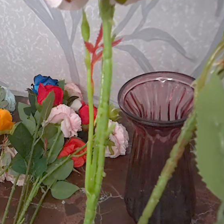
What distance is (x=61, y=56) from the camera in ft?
2.247

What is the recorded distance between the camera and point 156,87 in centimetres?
38.4

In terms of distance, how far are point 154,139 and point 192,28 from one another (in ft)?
0.956

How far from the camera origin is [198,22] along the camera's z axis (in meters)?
0.551

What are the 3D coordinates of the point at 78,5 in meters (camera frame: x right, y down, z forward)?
(-0.015, -0.043, 0.117)

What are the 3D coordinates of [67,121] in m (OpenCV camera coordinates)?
(-0.091, 0.017, 0.523)

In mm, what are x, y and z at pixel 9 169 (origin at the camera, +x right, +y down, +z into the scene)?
(-205, 108, 506)

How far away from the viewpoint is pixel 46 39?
668mm

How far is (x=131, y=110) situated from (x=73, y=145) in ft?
0.657

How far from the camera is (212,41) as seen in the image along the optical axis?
1.843ft

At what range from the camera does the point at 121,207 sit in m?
0.483

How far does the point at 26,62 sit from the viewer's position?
0.735 metres

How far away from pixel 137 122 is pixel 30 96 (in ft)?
1.171

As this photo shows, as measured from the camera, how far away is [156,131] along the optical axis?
329 mm

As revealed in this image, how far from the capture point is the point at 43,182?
0.495 metres
